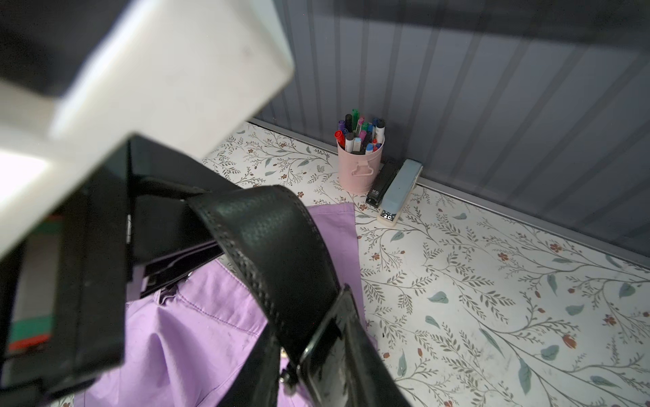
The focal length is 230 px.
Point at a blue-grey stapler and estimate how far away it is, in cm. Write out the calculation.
Pixel: (398, 192)
Edge pixels: (383, 223), (413, 160)
Size in pixels = sqrt((413 - 383)^2 + (223 - 160)^2) = 70 px
Actual size ≈ 14.4 cm
Depth = focal length * actual size / size in pixels = 230 * 14.4 / 70 = 47.3 cm
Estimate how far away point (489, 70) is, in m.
0.341
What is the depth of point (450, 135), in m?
0.441
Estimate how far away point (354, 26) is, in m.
0.400
